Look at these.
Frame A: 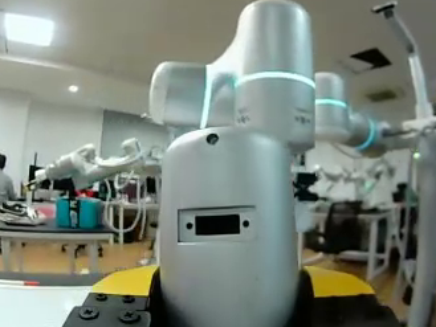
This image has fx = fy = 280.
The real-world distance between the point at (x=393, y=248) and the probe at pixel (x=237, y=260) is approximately 12 ft.
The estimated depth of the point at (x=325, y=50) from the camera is 10 ft.
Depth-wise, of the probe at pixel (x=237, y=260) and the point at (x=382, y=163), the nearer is the probe at pixel (x=237, y=260).
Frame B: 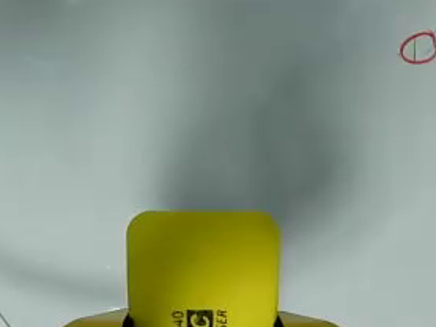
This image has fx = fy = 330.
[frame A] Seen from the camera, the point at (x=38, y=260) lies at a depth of 9 ft.
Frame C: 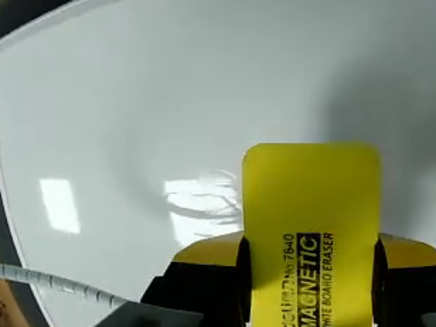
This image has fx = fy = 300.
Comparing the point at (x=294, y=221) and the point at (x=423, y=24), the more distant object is the point at (x=423, y=24).
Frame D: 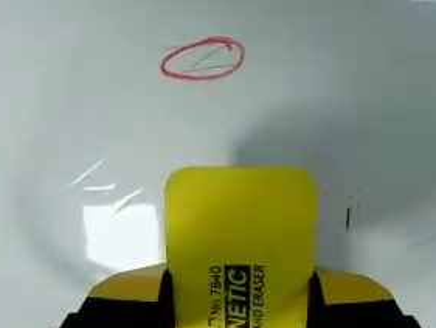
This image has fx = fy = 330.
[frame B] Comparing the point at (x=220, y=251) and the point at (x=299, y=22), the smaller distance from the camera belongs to the point at (x=220, y=251).
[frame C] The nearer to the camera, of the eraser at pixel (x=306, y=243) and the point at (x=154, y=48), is the eraser at pixel (x=306, y=243).
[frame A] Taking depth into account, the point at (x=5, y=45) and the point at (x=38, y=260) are 9 ft apart.
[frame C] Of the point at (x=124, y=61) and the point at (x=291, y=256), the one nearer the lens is the point at (x=291, y=256).
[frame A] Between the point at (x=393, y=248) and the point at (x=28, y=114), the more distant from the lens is the point at (x=28, y=114).
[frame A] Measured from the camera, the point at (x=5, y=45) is 9 ft away.
